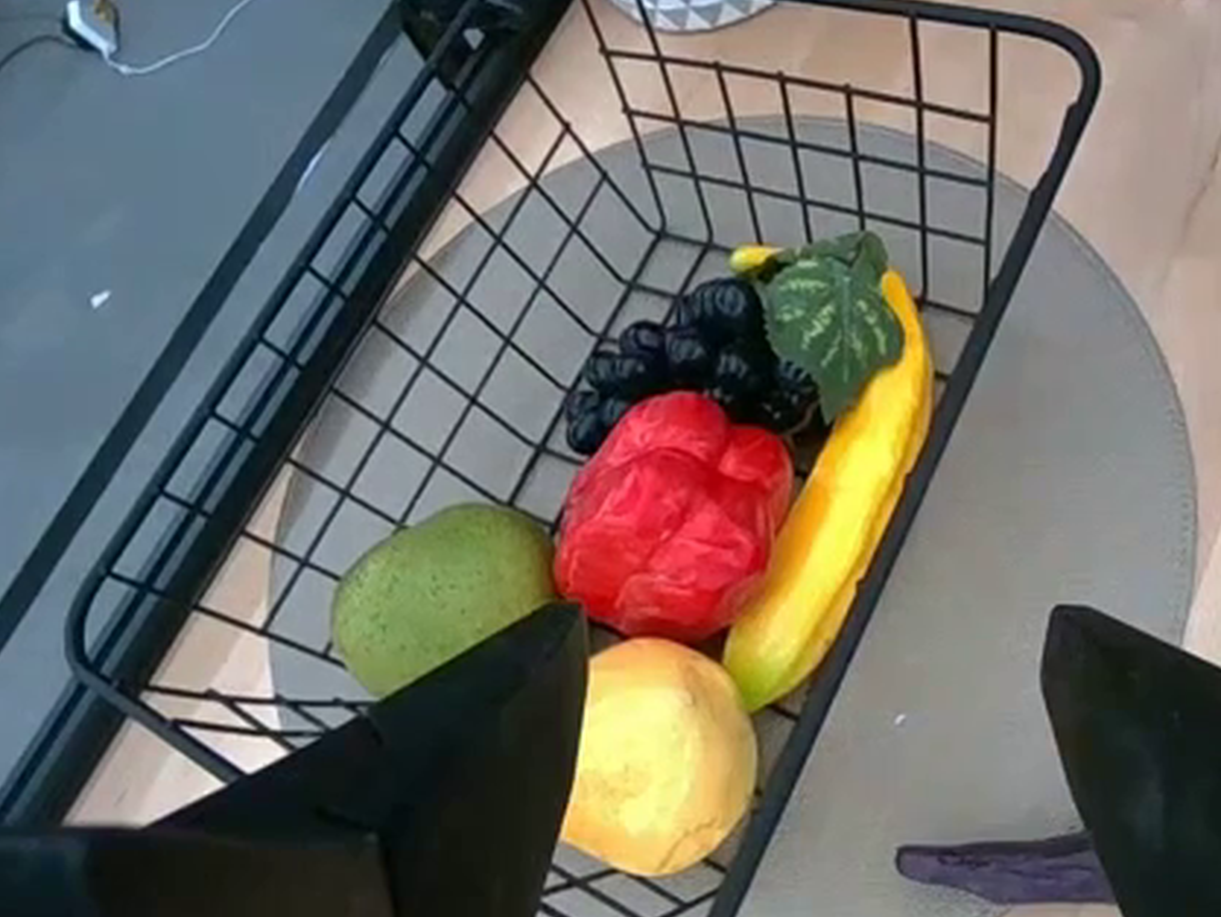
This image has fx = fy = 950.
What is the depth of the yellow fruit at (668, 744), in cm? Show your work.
Physical span ≈ 6.6 cm
Edges: (647, 877), (684, 646)
Span in pixels = sqrt((684 - 647)^2 + (877 - 646)^2) = 234 px
Depth = focal length * physical span / span in pixels = 950 * 6.6 / 234 = 26.8 cm
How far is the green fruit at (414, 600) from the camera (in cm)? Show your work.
Physical span ≈ 8.2 cm
Edges: (333, 648), (543, 526)
Span in pixels = sqrt((543 - 333)^2 + (648 - 526)^2) = 243 px
Depth = focal length * physical span / span in pixels = 950 * 8.2 / 243 = 32.1 cm
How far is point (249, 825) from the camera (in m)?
0.061
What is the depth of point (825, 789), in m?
0.328
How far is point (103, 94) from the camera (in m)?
2.010
